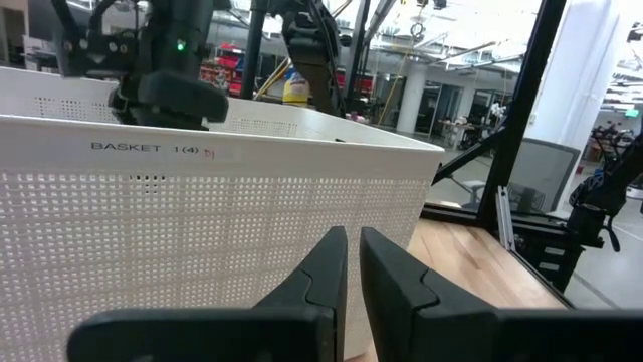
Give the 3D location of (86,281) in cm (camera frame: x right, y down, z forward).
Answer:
(-11.1, 4.6, 15.1)

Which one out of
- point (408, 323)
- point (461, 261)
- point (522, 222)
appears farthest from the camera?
point (522, 222)

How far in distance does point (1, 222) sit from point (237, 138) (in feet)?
0.324

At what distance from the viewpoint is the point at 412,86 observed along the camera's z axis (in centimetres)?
456.6

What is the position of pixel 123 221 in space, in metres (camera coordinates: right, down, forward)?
(-0.093, 0.018, 0.149)

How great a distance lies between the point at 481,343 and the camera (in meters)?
0.039

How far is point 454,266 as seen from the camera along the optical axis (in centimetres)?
51.8

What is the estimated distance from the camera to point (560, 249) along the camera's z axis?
775 mm

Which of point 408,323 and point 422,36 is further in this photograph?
point 422,36

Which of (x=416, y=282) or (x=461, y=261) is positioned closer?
(x=416, y=282)

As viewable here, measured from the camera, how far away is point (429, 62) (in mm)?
4494

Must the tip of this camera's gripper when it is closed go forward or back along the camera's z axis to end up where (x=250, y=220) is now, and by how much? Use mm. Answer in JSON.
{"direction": "forward", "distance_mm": 70}

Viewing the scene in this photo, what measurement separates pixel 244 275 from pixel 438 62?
4897mm

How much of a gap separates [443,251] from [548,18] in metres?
0.514

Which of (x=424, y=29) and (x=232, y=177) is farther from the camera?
(x=424, y=29)

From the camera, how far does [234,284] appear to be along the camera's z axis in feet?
0.622

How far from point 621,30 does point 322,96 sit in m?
3.883

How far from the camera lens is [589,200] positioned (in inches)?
29.65

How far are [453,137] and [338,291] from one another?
4.703 m

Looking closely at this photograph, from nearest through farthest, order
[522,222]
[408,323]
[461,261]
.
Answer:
[408,323] → [461,261] → [522,222]

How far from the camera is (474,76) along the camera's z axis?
14.521ft

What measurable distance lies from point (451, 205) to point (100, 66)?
71.7cm

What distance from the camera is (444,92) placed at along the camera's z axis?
14.807 feet

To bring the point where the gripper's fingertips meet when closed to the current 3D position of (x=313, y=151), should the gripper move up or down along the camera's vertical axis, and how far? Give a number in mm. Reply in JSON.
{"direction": "up", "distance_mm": 37}

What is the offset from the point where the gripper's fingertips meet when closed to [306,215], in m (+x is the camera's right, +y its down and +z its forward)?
(-0.021, 0.000, 0.088)

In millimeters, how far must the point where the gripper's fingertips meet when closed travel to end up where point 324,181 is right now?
88

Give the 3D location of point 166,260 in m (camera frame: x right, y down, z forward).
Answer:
(-0.081, 0.039, 0.165)
